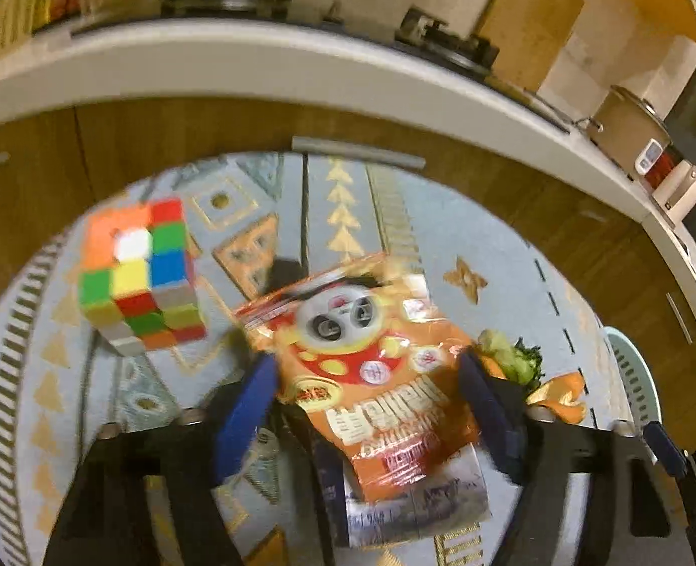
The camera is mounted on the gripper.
The point at 304,132 — depth? Reply in plain English.
Answer: Approximately 10.2 inches.
Looking at this photo, what's the depth of the point at 447,497? Reply in plain English.
Answer: Around 3.4 inches.
please estimate depth for the point at 378,304
Reply in plain English.
Answer: Estimated at 5.4 inches.
between the point at 463,311 and the point at 504,179 which is further from camera
Reply in plain English.
Answer: The more distant is the point at 504,179.
Which one is deeper in the image, the point at 241,277 or the point at 368,74? Reply in plain English.
Answer: That's the point at 368,74.
Length of the straight line joining the point at 463,311 and the point at 368,74? Reply in plain English.
Answer: Roughly 8.1 inches in a straight line.
